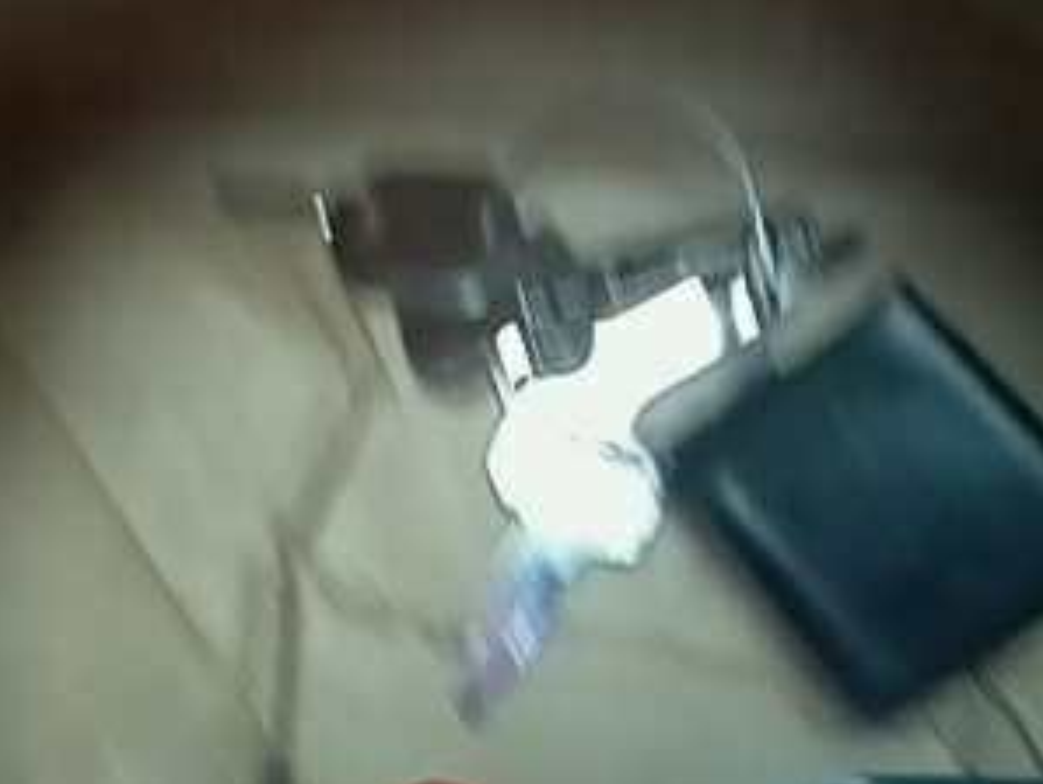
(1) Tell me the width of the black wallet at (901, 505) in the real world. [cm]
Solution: Side to side, the width of the black wallet at (901, 505) is about 4.1 cm.
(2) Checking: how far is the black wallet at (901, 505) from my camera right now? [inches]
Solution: Looking through the camera, the black wallet at (901, 505) is about 6.0 in away.
